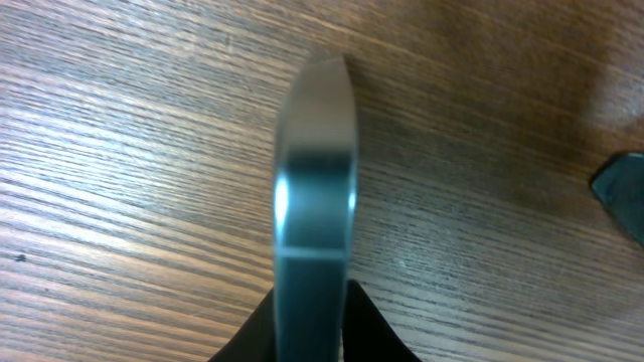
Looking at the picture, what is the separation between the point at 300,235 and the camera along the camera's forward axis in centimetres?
5.3

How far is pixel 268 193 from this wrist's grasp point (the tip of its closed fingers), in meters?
0.037

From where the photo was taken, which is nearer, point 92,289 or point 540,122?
point 540,122

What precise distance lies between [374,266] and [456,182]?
0.143ft

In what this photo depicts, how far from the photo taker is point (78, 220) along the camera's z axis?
0.111 m

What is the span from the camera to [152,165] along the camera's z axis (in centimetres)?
10.3

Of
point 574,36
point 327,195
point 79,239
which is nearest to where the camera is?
point 327,195

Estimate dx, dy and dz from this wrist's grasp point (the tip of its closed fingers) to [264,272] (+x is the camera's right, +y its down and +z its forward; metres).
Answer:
(-0.021, 0.000, 0.029)

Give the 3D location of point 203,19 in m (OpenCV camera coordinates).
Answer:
(-0.031, -0.043, 0.085)

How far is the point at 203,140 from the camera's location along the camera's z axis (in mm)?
100

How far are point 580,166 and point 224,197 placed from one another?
119mm

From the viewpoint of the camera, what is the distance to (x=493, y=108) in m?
0.098

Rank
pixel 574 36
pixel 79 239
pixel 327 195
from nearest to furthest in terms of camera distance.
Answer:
pixel 327 195 < pixel 574 36 < pixel 79 239

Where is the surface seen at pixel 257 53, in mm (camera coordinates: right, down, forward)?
(-18, -35, 90)

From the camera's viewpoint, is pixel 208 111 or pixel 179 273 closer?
pixel 208 111

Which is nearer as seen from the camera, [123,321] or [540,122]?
[540,122]

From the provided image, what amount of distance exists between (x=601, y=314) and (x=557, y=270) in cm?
3.7

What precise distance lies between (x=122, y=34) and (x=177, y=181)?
4.4cm

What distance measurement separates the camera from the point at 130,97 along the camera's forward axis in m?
0.094

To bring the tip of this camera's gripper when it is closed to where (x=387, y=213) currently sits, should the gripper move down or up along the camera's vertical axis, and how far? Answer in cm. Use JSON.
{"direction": "up", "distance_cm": 2.3}

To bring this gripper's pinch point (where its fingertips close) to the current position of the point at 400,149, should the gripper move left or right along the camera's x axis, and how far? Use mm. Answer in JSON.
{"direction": "right", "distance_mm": 26}

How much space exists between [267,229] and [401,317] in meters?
0.070

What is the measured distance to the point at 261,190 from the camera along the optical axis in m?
0.108

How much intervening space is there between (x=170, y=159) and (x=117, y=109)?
0.020 meters

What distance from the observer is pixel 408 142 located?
0.102 m

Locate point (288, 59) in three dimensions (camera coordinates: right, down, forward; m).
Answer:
(-0.009, -0.034, 0.090)

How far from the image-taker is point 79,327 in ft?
0.442
